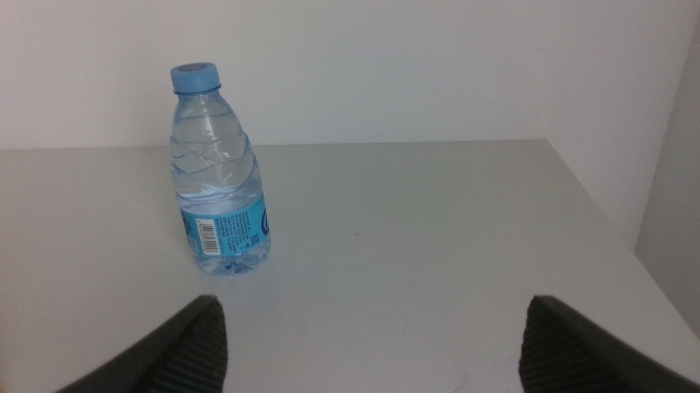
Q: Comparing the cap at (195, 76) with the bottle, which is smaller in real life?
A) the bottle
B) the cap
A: B)
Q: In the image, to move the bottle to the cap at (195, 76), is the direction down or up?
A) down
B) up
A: B)
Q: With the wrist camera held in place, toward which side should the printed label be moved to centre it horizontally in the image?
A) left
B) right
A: B)
